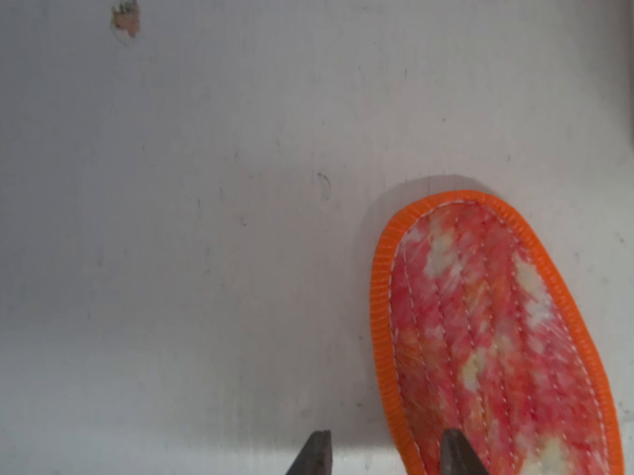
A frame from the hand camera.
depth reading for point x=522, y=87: 9.4 cm
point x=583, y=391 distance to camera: 8.4 cm
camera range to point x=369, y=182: 10.3 cm
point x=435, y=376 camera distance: 9.2 cm
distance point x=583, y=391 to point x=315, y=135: 11.5 cm
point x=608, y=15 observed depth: 9.0 cm
